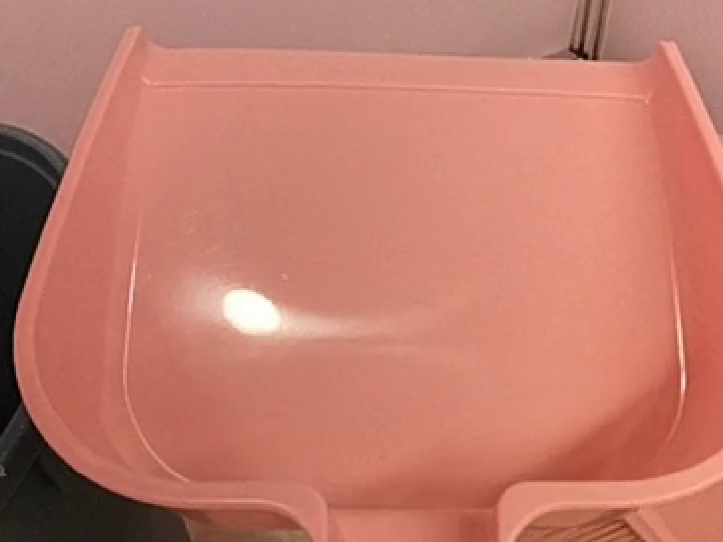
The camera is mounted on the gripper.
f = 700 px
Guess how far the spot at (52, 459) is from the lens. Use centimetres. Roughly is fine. 17 cm
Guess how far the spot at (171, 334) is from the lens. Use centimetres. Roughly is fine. 14 cm
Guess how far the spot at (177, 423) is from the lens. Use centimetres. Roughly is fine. 13 cm
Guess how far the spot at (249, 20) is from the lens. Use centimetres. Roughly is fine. 60 cm
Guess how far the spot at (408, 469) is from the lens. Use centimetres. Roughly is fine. 13 cm
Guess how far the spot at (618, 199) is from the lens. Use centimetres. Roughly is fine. 15 cm
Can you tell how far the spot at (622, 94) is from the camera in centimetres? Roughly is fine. 16 cm
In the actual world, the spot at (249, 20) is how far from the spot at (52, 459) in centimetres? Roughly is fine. 51 cm
